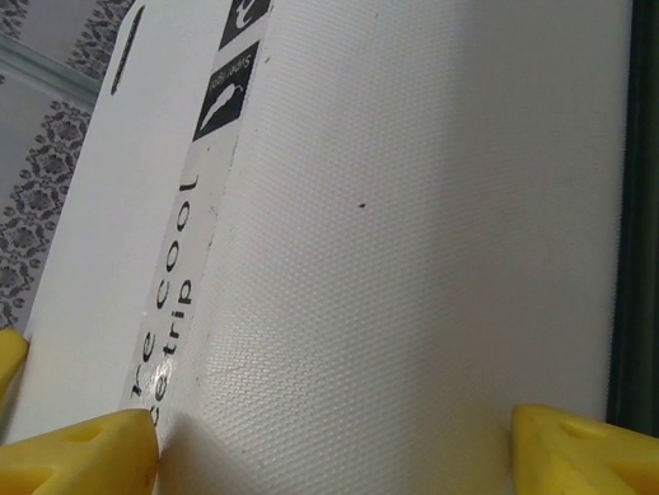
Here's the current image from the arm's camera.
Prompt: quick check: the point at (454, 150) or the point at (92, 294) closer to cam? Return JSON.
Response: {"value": "point at (454, 150)"}

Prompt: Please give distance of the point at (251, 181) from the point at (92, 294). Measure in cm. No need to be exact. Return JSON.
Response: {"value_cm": 12}

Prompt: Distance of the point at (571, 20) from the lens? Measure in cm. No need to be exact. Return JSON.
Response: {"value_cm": 12}

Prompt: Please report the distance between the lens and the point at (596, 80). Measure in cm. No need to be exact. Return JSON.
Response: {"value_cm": 12}

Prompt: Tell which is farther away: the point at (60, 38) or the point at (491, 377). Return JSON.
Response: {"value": "point at (60, 38)"}

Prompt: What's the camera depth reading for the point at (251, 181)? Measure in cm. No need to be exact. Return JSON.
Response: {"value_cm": 10}

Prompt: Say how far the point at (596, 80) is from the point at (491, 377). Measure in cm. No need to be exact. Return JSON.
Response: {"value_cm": 8}

